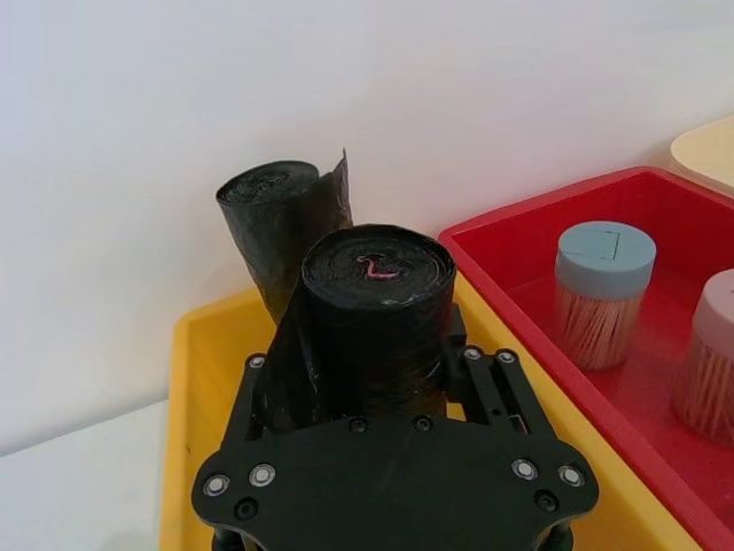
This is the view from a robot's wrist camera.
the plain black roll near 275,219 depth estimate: 7.8 inches
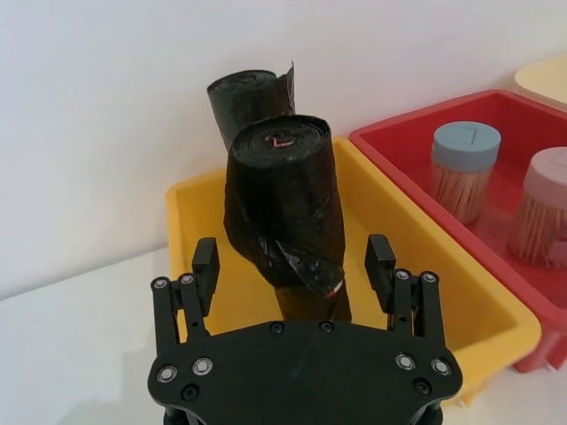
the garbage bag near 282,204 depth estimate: 6.3 inches
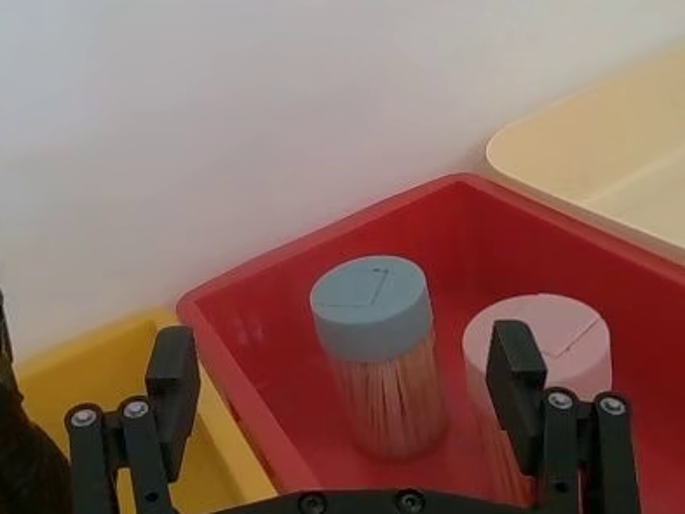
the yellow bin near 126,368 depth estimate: 13.3 inches
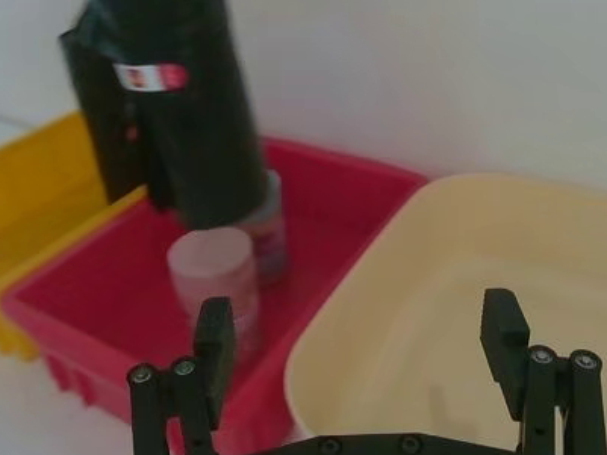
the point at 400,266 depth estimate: 16.8 inches
